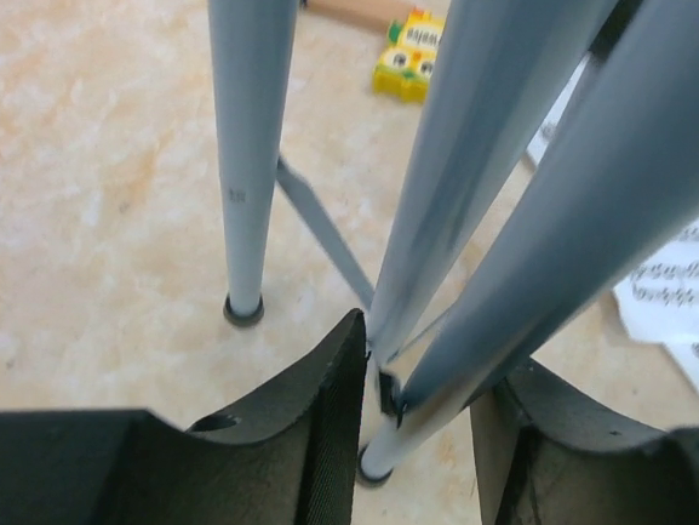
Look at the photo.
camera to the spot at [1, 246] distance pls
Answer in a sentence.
The spot at [1, 246] has a depth from the camera of 32.3 centimeters.
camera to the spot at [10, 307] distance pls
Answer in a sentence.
The spot at [10, 307] has a depth from the camera of 30.7 centimeters.
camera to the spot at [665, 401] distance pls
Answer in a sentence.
The spot at [665, 401] has a depth from the camera of 25.6 centimeters.
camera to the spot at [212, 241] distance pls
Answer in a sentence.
The spot at [212, 241] has a depth from the camera of 31.5 centimeters.
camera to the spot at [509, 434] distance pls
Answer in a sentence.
The spot at [509, 434] has a depth from the camera of 7.4 centimeters.
